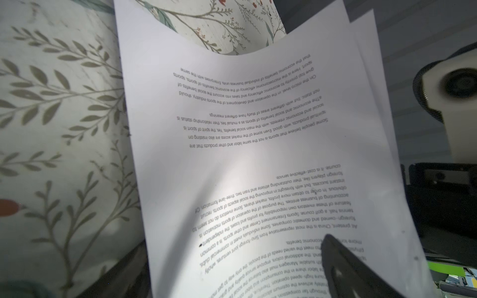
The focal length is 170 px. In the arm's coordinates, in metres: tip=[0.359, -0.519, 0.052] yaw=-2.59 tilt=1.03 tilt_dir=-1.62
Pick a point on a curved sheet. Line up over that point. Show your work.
Curved sheet: at (245, 144)
Spot straight below the gripper: (203, 238)
Offset right in the picture ≈ 0.035 m
Offset up in the picture ≈ 0.071 m
Picture right, in the arm's axes = (cos(yaw), sin(yaw)) = (cos(-2.59), sin(-2.59)) = (-0.852, -0.524)
Picture up, in the arm's axes = (-sin(yaw), cos(yaw)) = (0.524, -0.852)
Move = offset right · picture right + offset up · picture up = 0.035 · (-0.852, -0.524) + 0.071 · (0.524, -0.852) = (0.007, -0.079) m
Target = tip + move = (0.359, -0.519) + (0.007, -0.079) = (0.366, -0.598) m
Distance to move = √(0.007² + (-0.079)²) = 0.079 m
Lined up to begin with (within 0.02 m)? 0.079 ≥ 0.02, so no
